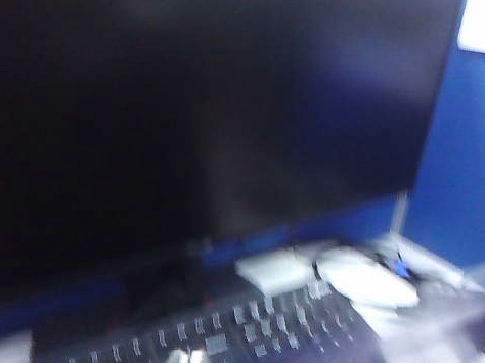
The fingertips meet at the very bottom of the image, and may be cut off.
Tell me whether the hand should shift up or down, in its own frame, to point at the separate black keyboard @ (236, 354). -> Go down.
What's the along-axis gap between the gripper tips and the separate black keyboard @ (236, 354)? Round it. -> Close to 25 cm.
